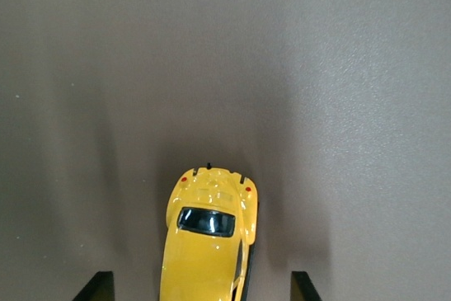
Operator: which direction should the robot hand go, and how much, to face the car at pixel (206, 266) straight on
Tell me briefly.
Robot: Just 0.3 centimeters right and 1.6 centimeters up.
